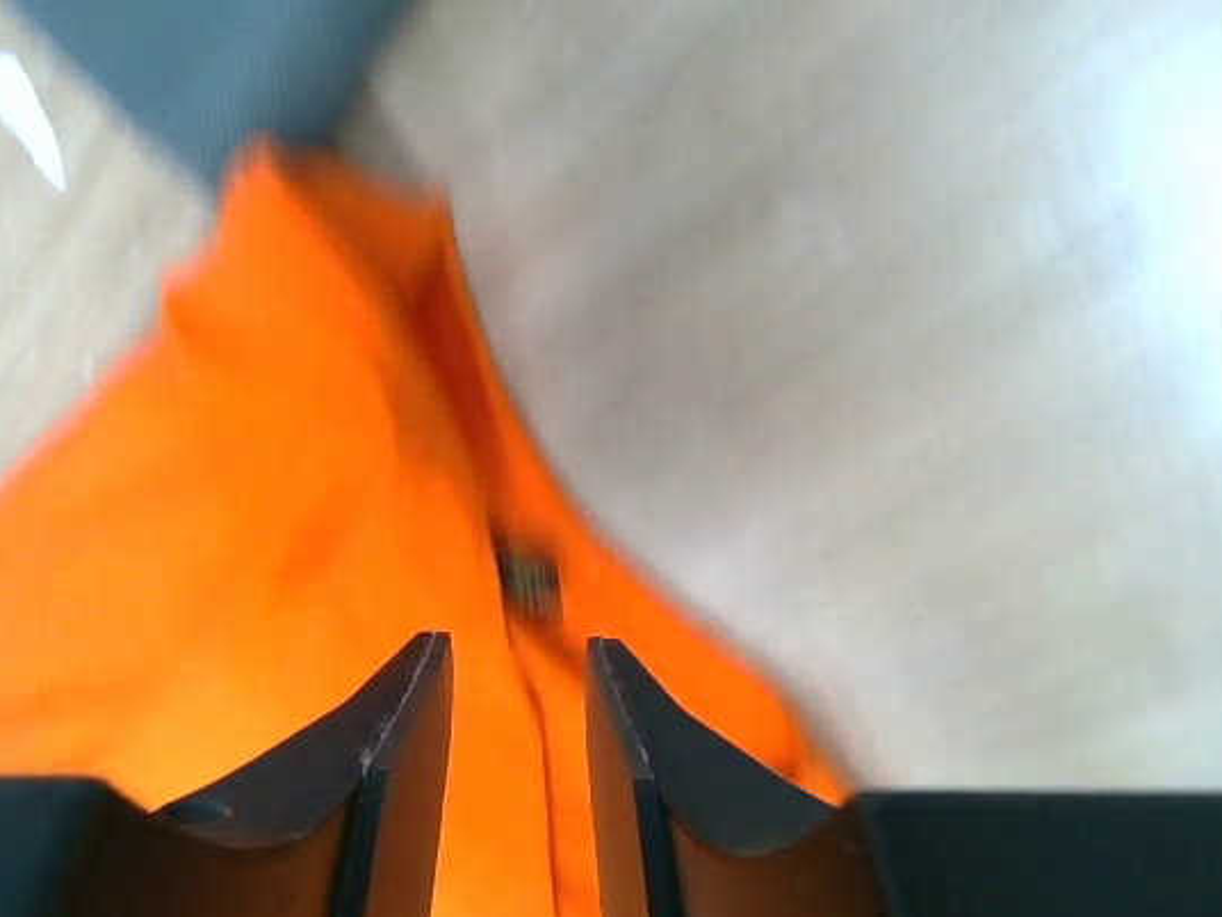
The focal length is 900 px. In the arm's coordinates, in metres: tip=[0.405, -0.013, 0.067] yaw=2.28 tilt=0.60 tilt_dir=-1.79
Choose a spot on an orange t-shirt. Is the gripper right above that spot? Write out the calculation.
Orange t-shirt: pixel (290, 484)
Spot straight below the gripper: (600, 553)
Gap right in the picture: about -0.061 m
Gap up in the picture: about 0.014 m
Picture right, in the arm's axes = (cos(yaw), sin(yaw)) = (cos(2.28), sin(2.28)) = (-0.651, 0.759)
Picture up, in the arm's axes = (-sin(yaw), cos(yaw)) = (-0.759, -0.651)
Move = gap right * picture right + gap up * picture up = -0.061 * (-0.651, 0.759) + 0.014 * (-0.759, -0.651) = (0.029, -0.055) m
Goal = tip + move = (0.405, -0.013) + (0.029, -0.055) = (0.434, -0.068) m
Length of the move = sqrt(0.029^2 + (-0.055)^2) = 0.062 m
Lined up (within 0.02 m)? 0.062 >= 0.02, so no
